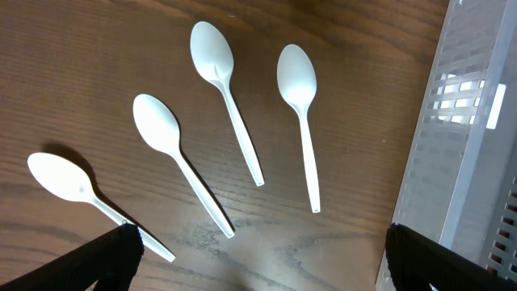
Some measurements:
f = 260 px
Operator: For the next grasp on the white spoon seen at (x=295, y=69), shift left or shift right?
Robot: Looks like right.
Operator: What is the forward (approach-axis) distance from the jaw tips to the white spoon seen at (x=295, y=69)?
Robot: 188 millimetres or so.
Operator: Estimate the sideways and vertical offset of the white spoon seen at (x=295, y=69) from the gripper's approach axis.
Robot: It's 34 millimetres to the right and 27 millimetres up in the gripper's frame.
